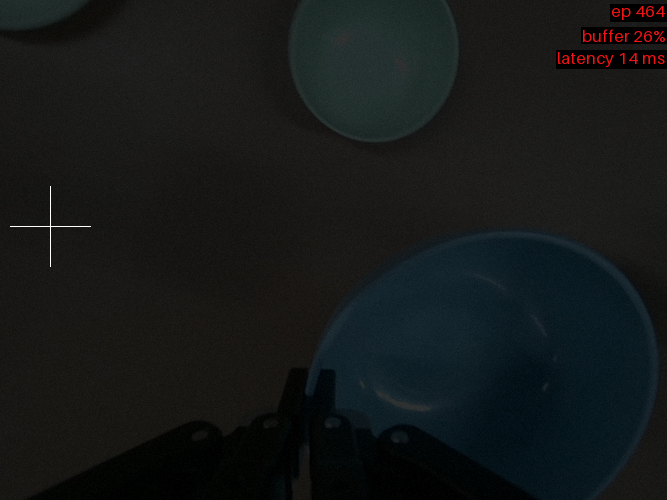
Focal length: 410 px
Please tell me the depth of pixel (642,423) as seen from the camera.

154mm

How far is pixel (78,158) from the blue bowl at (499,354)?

387mm

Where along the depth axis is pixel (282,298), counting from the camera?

421mm

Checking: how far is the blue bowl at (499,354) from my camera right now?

196mm

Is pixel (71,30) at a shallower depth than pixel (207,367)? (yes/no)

yes

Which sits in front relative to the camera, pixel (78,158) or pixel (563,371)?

pixel (563,371)

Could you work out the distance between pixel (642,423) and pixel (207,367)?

383mm

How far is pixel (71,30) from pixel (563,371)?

442mm

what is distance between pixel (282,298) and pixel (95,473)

326mm

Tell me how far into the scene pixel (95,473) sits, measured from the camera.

94mm

